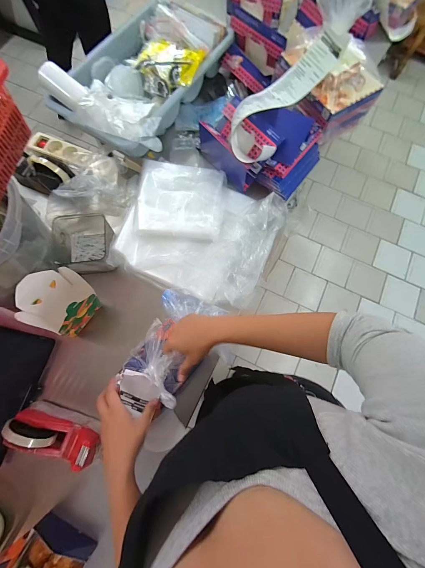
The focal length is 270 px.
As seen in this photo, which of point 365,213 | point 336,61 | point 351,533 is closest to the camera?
point 351,533

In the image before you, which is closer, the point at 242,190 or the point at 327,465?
the point at 327,465

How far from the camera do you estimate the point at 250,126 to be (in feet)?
2.13

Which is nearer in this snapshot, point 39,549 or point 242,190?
point 39,549

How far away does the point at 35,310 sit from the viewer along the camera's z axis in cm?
55.8

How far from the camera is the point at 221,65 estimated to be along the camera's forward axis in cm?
80.8

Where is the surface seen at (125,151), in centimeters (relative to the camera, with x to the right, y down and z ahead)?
(-22.5, -34.2, 68.6)

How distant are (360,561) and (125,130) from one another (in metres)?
0.76

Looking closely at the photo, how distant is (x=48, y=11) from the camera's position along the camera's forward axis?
167.2cm

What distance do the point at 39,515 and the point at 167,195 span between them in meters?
0.71

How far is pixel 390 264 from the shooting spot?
5.309 ft

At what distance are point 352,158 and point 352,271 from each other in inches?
34.11

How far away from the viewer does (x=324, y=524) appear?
0.16m

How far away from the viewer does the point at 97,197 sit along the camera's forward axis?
682 mm

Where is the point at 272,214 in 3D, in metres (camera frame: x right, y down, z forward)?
(0.148, -0.172, 0.657)

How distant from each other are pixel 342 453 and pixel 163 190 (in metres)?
0.63

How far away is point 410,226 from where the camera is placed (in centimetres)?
167.4

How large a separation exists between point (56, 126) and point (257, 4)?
1634 millimetres

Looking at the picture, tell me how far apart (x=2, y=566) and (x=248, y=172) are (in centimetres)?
85.2

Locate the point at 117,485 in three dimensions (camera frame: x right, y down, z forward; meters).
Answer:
(-0.133, 0.281, 0.372)

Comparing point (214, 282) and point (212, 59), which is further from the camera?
point (212, 59)

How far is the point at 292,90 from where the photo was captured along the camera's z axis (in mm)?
671

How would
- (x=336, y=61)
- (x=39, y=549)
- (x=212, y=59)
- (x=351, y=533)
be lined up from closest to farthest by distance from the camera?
(x=351, y=533)
(x=39, y=549)
(x=336, y=61)
(x=212, y=59)
